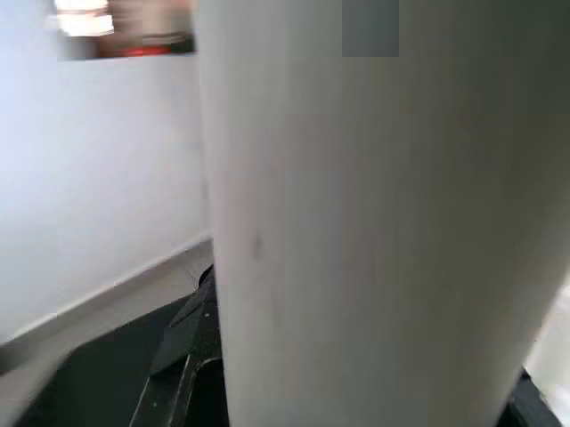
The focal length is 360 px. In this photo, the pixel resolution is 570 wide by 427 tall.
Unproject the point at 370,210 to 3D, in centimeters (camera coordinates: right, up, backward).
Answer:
(1.2, 0.0, -4.9)

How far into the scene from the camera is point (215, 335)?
6.8 cm

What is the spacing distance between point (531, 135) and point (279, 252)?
0.123ft

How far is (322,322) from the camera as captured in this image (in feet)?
0.188

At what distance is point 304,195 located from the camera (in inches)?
1.99

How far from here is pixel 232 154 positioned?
5.5 centimetres

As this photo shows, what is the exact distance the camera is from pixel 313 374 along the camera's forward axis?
2.42 inches

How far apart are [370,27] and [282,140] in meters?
0.017

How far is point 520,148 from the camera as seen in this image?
0.153ft

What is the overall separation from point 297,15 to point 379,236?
0.030 m

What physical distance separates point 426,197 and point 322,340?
2.8 centimetres

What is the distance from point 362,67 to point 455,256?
0.029 m

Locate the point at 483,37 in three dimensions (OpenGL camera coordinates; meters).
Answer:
(0.023, 0.020, -0.042)

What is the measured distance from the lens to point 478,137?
0.149ft

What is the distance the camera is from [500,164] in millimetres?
47

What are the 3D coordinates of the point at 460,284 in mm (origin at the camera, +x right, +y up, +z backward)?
(25, -11, -53)

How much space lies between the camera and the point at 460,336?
57 millimetres

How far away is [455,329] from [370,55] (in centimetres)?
4.2
